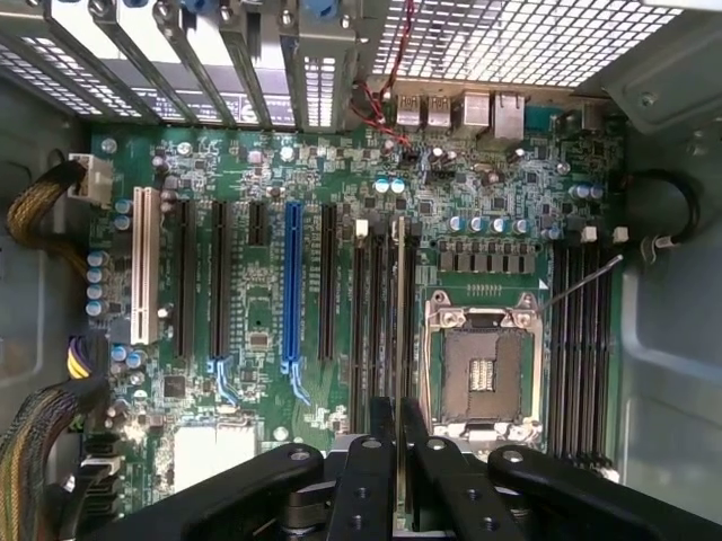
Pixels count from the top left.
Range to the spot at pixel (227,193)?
25.7 centimetres or so.
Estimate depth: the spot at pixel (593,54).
Approximately 19.7 centimetres.
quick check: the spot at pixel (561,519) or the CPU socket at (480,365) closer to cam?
That's the spot at pixel (561,519).
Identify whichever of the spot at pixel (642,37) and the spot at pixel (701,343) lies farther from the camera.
The spot at pixel (701,343) is the more distant one.
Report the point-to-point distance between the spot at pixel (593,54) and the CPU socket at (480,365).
Roughly 17.4 centimetres.
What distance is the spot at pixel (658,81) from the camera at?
19.6 centimetres or so.
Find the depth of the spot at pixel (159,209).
I'd say 24.9 centimetres.
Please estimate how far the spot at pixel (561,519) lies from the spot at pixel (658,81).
Just about 19.6 centimetres.
